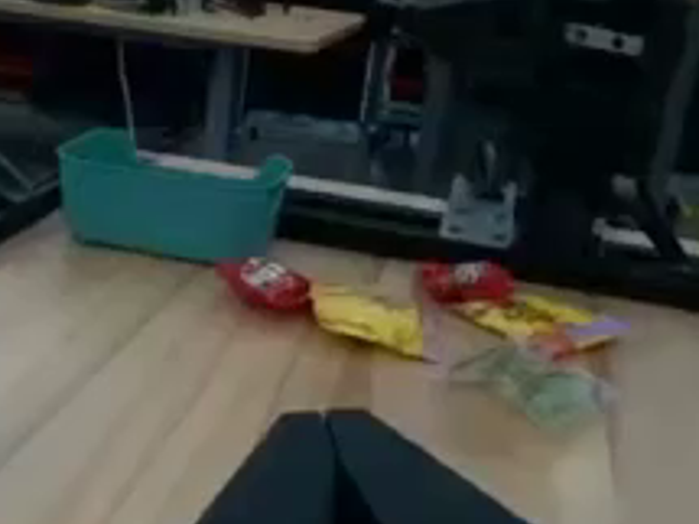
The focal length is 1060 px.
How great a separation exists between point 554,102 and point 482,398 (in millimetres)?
256

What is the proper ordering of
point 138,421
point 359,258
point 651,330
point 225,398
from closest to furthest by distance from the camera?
point 138,421
point 225,398
point 651,330
point 359,258

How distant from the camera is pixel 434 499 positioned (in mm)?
83

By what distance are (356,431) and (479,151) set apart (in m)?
0.675

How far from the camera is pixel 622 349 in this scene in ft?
2.165

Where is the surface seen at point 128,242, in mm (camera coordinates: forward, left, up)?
(701, 150, 13)

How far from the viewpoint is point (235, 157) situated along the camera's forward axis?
3.052m

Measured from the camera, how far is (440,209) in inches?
32.29

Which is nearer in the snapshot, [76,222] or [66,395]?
[66,395]

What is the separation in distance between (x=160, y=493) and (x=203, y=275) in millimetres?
267

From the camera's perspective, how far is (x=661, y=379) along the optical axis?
62.4 cm

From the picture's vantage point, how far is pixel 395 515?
0.081 meters

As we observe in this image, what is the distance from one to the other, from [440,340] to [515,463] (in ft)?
0.467

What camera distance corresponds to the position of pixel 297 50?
2460 millimetres

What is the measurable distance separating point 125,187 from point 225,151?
2315mm

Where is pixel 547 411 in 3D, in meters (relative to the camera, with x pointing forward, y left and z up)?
(0.556, -0.100, -0.077)

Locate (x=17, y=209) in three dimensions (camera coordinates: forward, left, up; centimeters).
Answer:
(71.2, 23.1, 3.6)

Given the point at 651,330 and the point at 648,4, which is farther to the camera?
the point at 651,330

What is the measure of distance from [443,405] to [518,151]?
26.2cm

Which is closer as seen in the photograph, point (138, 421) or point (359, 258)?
point (138, 421)

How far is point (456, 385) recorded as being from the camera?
577mm

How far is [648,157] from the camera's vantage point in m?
0.739

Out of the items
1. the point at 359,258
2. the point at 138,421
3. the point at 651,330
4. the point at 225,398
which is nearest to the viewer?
the point at 138,421
